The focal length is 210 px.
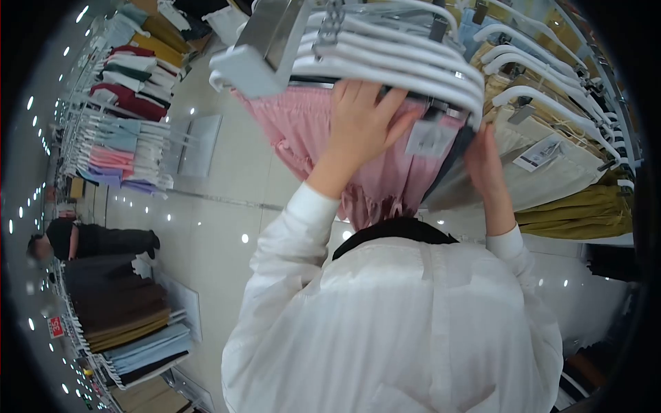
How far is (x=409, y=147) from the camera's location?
0.292 meters

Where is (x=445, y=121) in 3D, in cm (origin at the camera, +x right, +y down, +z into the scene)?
(14.1, -11.1, 20.5)

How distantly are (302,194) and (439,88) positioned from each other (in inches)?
8.80

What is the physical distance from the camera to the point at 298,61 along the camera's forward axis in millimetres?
165

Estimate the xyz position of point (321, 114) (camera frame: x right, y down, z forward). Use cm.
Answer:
(-0.8, -14.0, 27.2)

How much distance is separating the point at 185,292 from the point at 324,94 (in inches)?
92.14

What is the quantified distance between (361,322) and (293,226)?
174 millimetres

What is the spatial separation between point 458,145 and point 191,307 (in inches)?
93.63

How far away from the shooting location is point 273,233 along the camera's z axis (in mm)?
322

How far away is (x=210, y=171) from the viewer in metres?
1.803

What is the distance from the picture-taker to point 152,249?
2.090m

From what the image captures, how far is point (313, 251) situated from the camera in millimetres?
326

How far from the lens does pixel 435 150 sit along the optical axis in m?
0.276

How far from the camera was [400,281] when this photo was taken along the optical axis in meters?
0.191

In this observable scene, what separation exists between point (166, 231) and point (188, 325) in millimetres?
1196

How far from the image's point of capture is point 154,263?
6.630 feet

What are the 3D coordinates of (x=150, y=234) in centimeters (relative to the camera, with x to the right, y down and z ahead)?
(-239.1, 27.0, 211.1)
